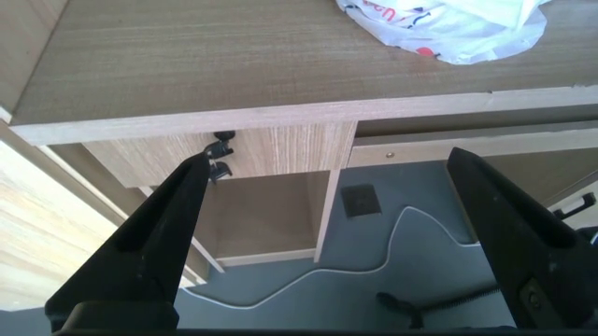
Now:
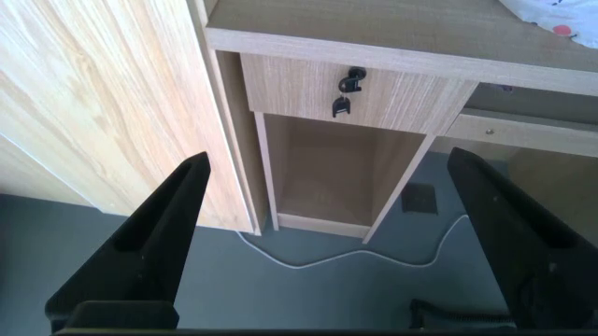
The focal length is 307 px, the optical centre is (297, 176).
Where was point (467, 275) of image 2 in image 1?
[421, 268]
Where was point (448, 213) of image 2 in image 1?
[391, 208]
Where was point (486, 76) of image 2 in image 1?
[360, 114]
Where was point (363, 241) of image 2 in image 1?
[314, 259]
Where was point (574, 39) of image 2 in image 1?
[439, 58]
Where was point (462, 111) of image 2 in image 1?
[355, 143]
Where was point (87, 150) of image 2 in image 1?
out of view
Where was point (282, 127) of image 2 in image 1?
hidden
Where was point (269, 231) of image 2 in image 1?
[215, 274]
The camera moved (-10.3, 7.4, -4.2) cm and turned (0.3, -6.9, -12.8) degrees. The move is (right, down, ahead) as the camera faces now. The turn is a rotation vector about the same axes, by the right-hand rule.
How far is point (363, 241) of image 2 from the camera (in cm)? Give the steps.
Match in image 1: (314, 259)
Lens distortion: small
Corrected for the turn = (314, 259) rotated by (-0.3, 6.9, 12.8) degrees = (332, 267)
Disparity in x = 332 - 363 = -31 px
Pixels from centre = 332 - 297 = 35 px
Depth = (focal length * move right - pixels from centre * move ahead) / disparity = (307 * (-10.3) - 35 * (-4.2)) / (-31) = (-3162.1 - (-147)) / (-31) = -3015.1 / (-31) = 97.3 cm
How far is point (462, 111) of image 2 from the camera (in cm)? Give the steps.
Match in image 1: (355, 143)
Lens distortion: small
Corrected for the turn = (355, 143) rotated by (-0.3, 6.9, 12.8) degrees = (400, 162)
Disparity in x = 400 - 462 = -62 px
Pixels from centre = 400 - 297 = 103 px
Depth = (focal length * move right - pixels from centre * move ahead) / disparity = (307 * (-10.3) - 103 * (-4.2)) / (-62) = (-3162.1 - (-432.6)) / (-62) = -2729.5 / (-62) = 44.0 cm
